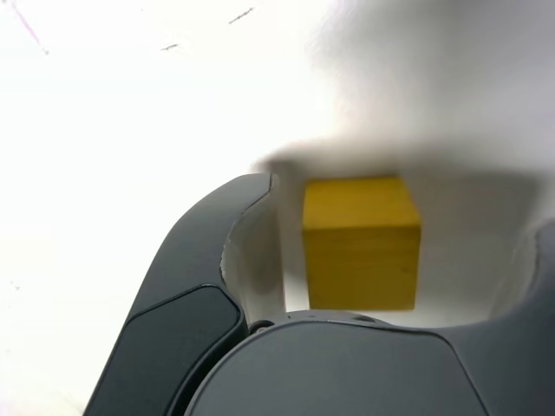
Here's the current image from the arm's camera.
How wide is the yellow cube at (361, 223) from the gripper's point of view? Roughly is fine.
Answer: 4cm
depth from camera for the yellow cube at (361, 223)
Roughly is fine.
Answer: 12cm
